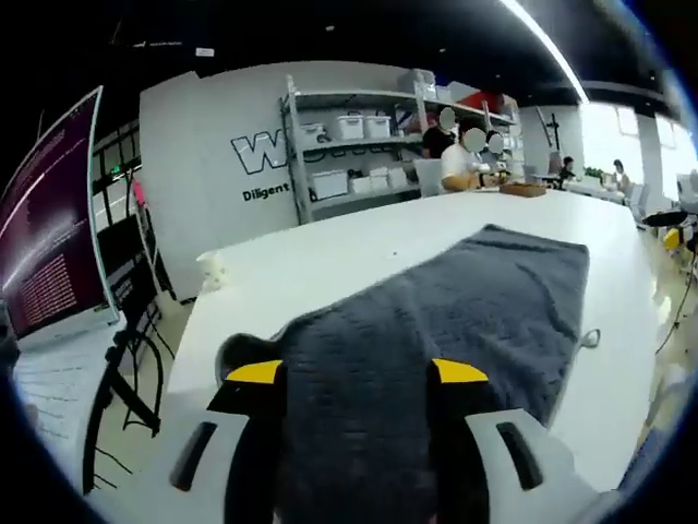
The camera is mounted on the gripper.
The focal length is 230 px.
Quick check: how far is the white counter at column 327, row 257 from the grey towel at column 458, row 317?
Straight line: 0.385 metres.

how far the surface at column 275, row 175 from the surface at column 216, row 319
The distance is about 2.394 metres.

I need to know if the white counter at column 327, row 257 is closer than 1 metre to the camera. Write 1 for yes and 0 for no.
1

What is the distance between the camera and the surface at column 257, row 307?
Looks like 0.399 metres.

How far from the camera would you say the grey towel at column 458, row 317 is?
Looks like 0.283 metres.

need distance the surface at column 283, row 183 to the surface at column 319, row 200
The distance is about 0.545 metres.

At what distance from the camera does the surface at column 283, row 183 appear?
Close to 2.476 metres.

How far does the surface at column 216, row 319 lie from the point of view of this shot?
About 0.373 metres from the camera.

